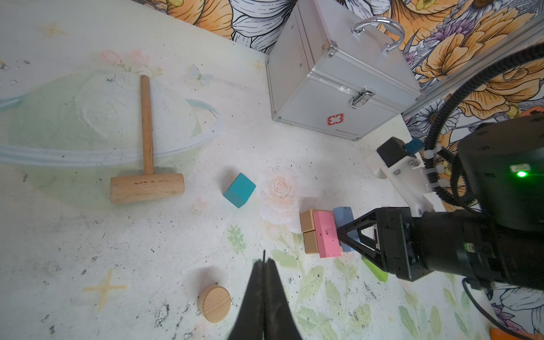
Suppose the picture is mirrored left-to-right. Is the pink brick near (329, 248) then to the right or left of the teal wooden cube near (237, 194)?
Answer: Left.
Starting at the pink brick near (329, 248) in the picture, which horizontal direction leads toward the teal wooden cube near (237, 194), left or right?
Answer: Left.
